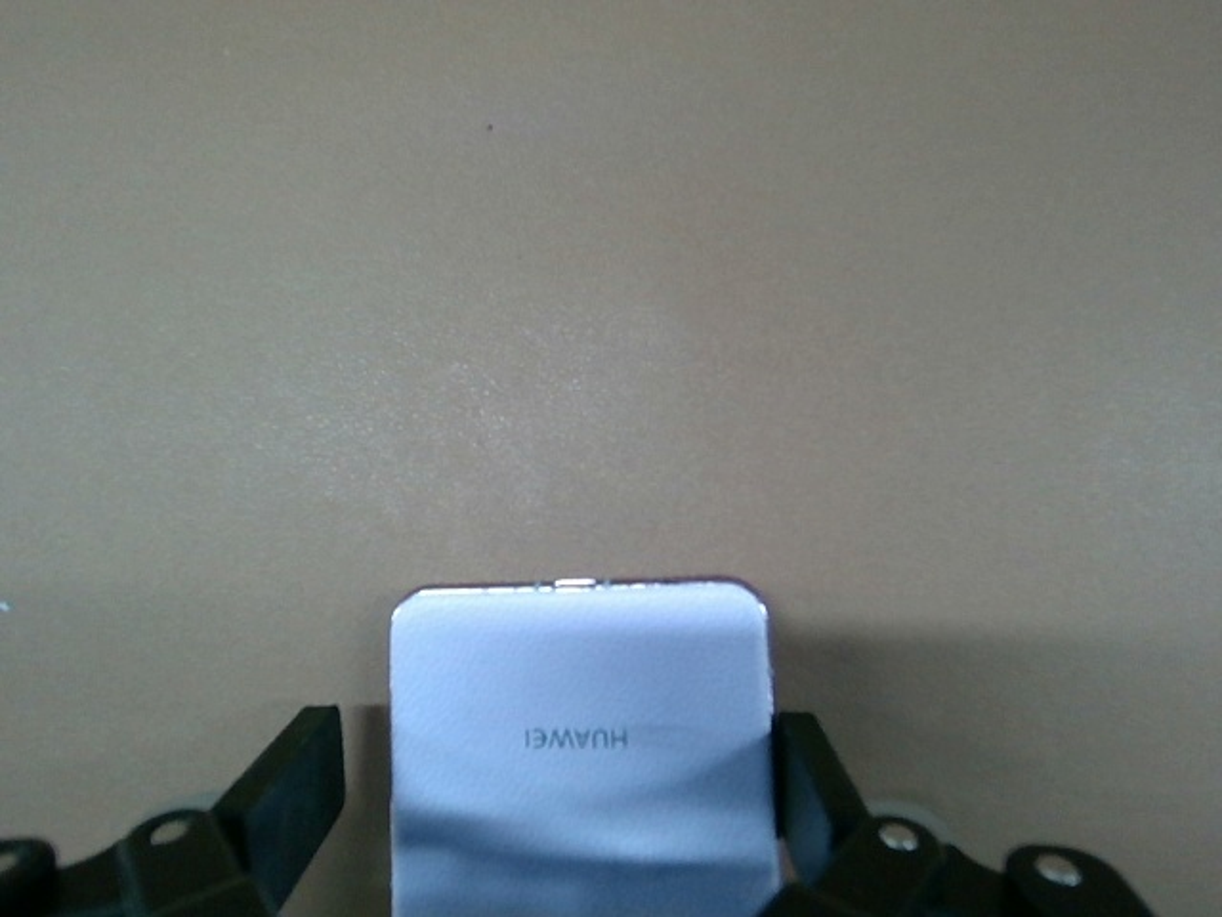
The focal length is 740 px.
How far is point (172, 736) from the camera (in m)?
0.161
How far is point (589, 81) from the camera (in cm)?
17.7
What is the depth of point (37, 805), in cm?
16.0
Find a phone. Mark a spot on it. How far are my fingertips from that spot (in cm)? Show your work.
Where the fingertips would meet: at (567, 730), depth ≈ 16.4 cm
Phone: at (583, 721), depth ≈ 14.4 cm
Ahead = object depth − fingertip depth = 14.4 − 16.4 = -2.0 cm
Right of the fingertips ≈ 0.4 cm
Down from the fingertips ≈ -0.9 cm
Straight-line distance = √(ahead² + right² + down²) = √((-2.0)² + 0.4² + (-0.9)²) = 2.2 cm
